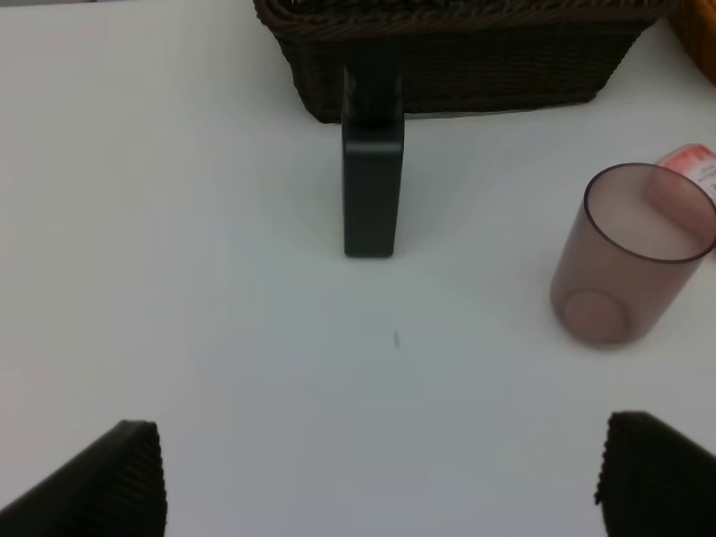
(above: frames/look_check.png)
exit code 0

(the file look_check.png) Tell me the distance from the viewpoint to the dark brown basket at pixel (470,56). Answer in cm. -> Around 47.9cm.
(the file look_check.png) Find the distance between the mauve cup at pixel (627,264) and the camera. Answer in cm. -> It's about 34.4cm away.
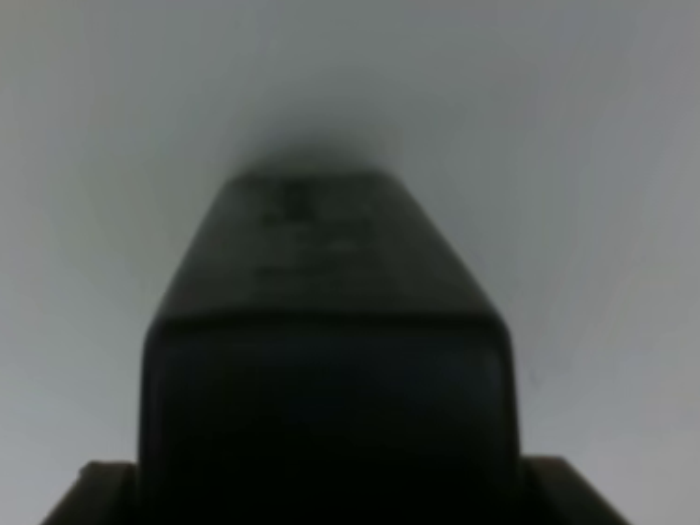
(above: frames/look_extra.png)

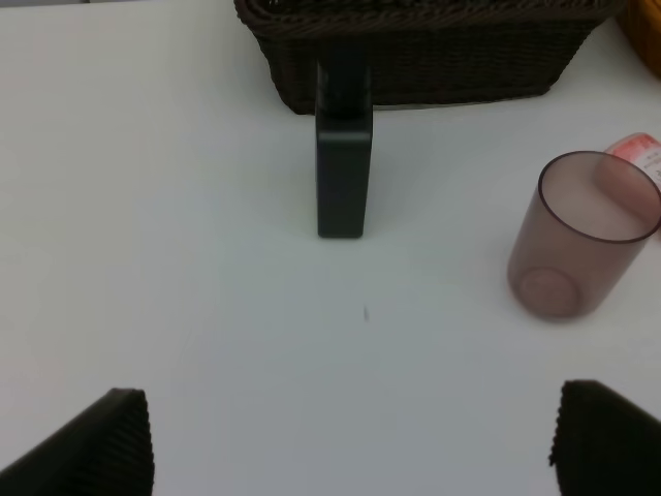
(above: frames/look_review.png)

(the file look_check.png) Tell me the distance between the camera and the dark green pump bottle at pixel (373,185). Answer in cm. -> I'd estimate 38.4cm.
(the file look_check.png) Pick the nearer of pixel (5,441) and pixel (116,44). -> Looks like pixel (5,441).
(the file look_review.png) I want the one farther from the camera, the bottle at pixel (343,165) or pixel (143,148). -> Pixel (143,148) is the more distant one.
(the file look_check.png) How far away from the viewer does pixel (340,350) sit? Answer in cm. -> 40.7cm from the camera.
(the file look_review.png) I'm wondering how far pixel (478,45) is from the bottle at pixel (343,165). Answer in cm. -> About 17.5cm apart.
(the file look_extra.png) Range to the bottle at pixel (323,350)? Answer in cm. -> Maybe 10.9cm.
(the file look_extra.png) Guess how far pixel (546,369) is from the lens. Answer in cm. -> Around 21.6cm.
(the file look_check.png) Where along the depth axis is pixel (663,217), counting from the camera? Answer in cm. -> Looks like 37.5cm.
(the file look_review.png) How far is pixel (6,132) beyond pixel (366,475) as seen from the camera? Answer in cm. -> Close to 15.1cm.
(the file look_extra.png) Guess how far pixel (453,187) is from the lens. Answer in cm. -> Around 20.8cm.
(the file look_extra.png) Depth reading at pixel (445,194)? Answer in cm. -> Depth: 20.9cm.
